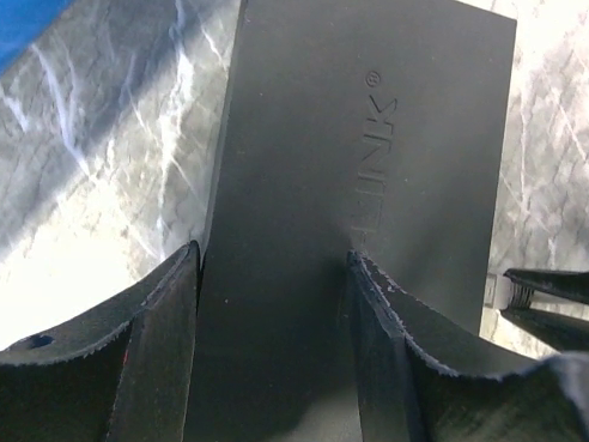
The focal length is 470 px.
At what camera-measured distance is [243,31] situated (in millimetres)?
145

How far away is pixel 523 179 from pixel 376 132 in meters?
0.084

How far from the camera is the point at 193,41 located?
0.168 meters

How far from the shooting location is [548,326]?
6.31 inches

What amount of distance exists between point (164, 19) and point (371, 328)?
13.2 centimetres

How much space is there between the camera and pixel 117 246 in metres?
0.163

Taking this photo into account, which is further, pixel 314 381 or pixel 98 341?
pixel 314 381

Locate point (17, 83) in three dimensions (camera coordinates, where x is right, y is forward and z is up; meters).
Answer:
(-0.093, 0.156, 0.046)

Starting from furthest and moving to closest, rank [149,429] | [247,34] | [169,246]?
1. [169,246]
2. [247,34]
3. [149,429]

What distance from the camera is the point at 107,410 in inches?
2.72

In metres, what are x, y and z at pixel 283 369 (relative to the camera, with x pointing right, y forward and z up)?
(-0.004, 0.148, -0.046)

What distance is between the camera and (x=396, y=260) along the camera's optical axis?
158 mm

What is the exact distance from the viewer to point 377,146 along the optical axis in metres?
0.155

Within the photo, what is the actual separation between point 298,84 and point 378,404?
9.9 centimetres

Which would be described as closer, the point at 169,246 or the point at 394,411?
the point at 394,411

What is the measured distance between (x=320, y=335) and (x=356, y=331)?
0.099 ft

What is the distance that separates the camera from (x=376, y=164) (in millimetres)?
155

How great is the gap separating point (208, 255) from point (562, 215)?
0.156 meters

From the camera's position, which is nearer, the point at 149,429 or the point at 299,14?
the point at 149,429

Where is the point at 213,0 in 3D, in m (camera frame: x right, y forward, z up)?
(-0.030, 0.170, 0.081)

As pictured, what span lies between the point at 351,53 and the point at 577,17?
0.126 m

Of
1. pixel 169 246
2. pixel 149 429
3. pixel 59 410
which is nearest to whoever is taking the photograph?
pixel 59 410

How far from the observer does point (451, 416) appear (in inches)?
2.08
